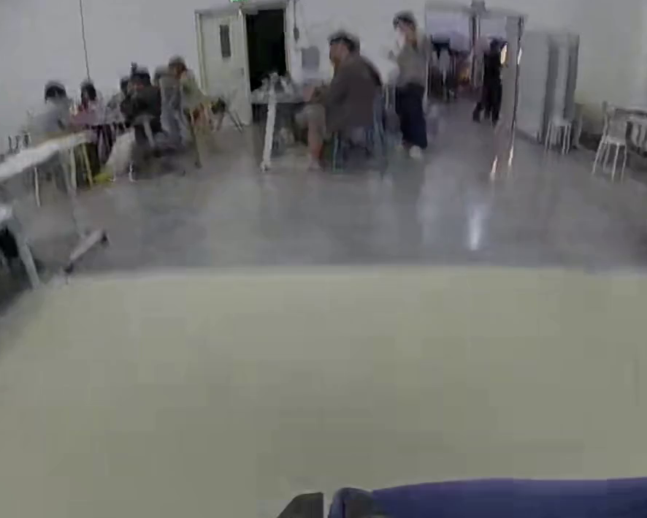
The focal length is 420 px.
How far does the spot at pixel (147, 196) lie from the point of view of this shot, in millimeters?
3610
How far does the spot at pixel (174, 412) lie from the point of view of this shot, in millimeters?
650
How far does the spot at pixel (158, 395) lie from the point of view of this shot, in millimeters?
684
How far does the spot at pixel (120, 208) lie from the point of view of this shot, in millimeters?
3365
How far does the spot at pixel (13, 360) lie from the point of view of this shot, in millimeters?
770
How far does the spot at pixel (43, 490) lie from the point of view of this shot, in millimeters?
481
